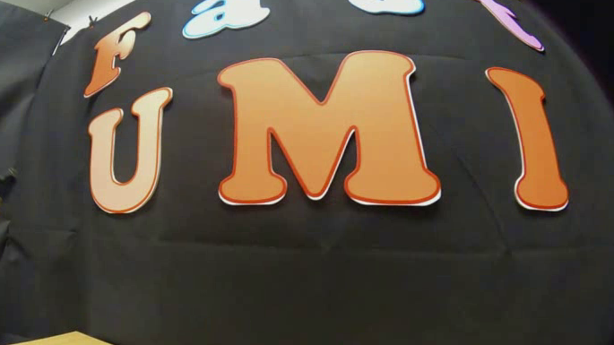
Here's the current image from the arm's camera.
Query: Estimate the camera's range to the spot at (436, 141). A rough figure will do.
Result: about 41 cm
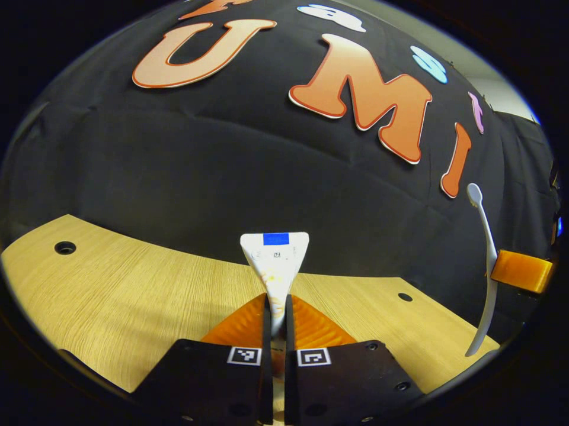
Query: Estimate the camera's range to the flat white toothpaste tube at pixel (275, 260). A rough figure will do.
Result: about 13 cm
